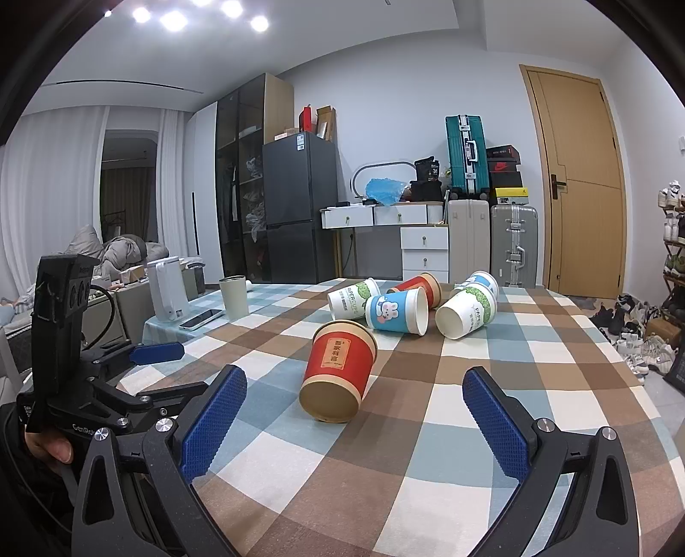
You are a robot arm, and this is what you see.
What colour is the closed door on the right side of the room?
Light brown
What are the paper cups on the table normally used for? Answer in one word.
Drinking
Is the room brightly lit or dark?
The room is brightly lit, with several ceiling lights on.
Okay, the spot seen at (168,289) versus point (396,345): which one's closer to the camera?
point (396,345)
